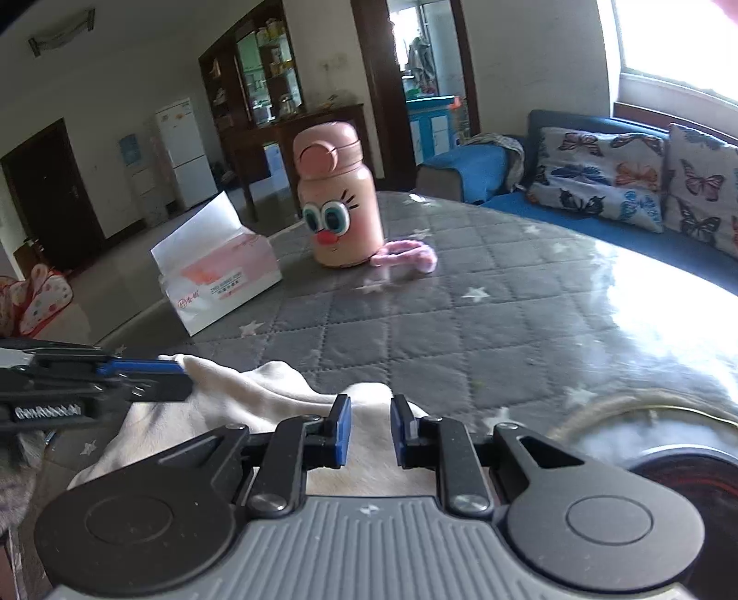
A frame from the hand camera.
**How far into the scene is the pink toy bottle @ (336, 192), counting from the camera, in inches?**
The camera is 12.6 inches from the pink toy bottle @ (336, 192).

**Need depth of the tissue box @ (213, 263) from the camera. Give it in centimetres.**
That's 32.0 centimetres.

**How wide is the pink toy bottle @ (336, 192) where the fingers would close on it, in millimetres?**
I'd say 79 millimetres.

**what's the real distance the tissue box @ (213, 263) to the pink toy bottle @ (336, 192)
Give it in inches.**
About 5.6 inches, straight-line.

